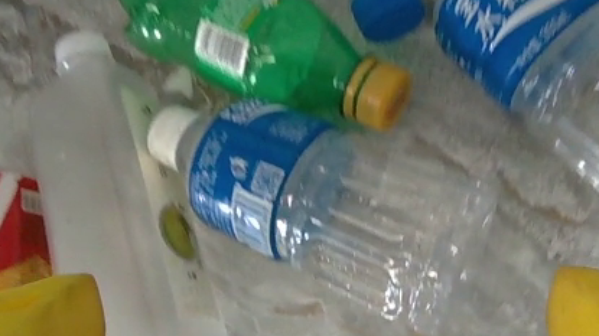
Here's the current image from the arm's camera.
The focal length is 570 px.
[request] With the gripper at the image centre, which of its sides is less likely to bump the blue cap located at (390, 9), right or left?
(A) left (B) right
[reply] A
[request] If the blue cap located at (390, 9) were pushed to the right in the image, would it end up nearer the photo's centre?
(A) no (B) yes
[reply] A
[request] For someone facing the camera, would it be right to tell them the yellow cap located at (377, 93) is on their left compared to the green bottle located at (254, 38)?
(A) yes (B) no
[reply] A
[request] Facing the camera, which way do I nudge the green bottle located at (254, 38) so it gets nearer the yellow cap located at (377, 93), my left or right?
(A) right (B) left
[reply] B
